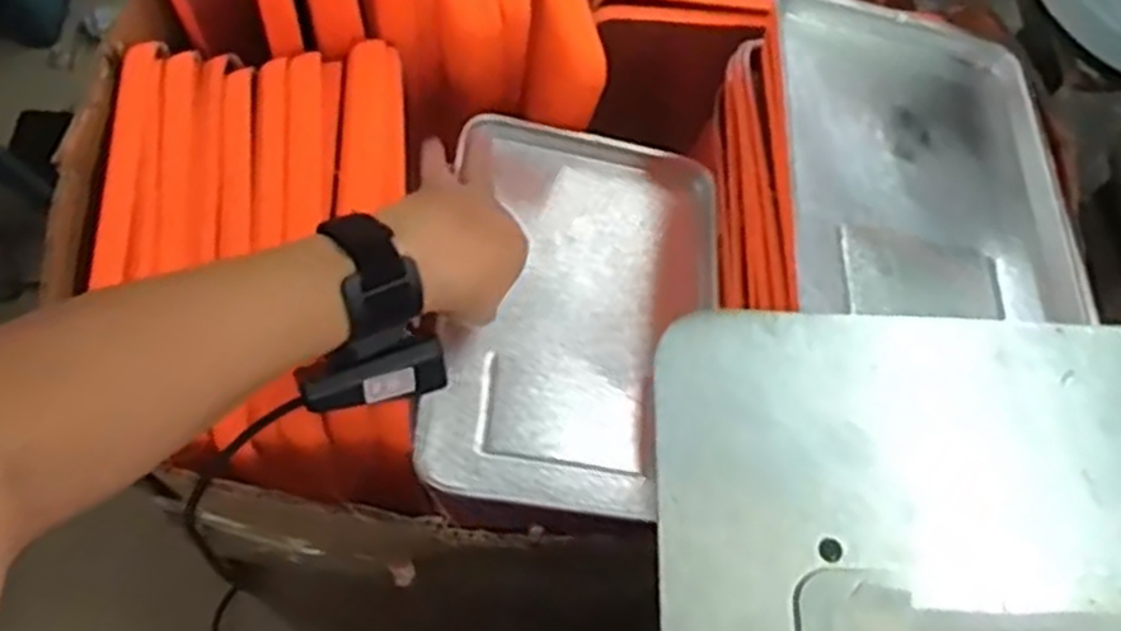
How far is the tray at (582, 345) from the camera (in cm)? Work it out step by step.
Opposite edges: (554, 127), (554, 528)
Actual span: about 25.3 cm
Span in pixels = 528 - 127 = 401 px
Focal length: about 930 px
Distance from the camera = focal length * actual span / span in pixels = 930 * 25.3 / 401 = 58.7 cm
